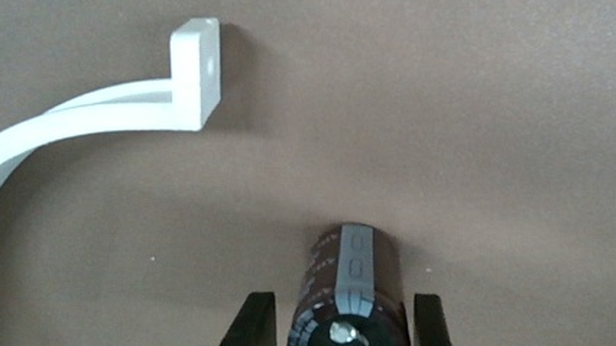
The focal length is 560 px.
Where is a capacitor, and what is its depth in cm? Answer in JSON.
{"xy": [349, 345], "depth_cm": 12.8}
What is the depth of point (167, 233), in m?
0.17
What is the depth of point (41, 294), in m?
0.17
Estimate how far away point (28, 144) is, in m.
0.14
